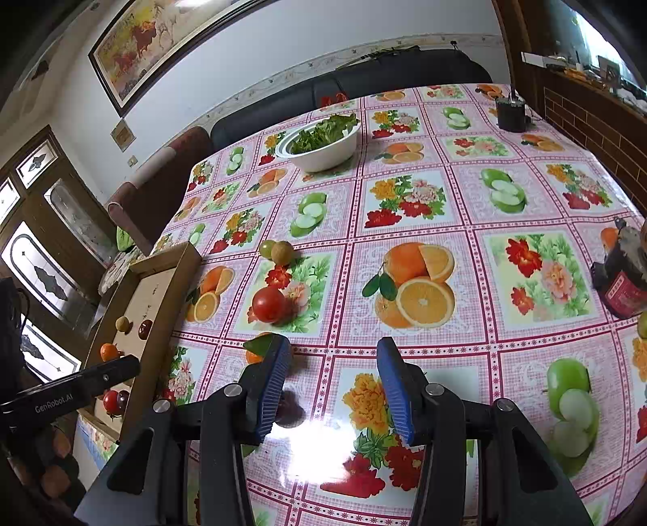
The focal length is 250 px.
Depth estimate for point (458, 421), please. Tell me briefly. The range from the camera to point (458, 421) is 5.9 cm.
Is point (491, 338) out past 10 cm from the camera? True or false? true
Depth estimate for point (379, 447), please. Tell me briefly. The estimated depth of point (379, 447) from the camera is 13.0 cm.
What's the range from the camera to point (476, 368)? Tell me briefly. The camera sees point (476, 368) at a depth of 13.9 cm.
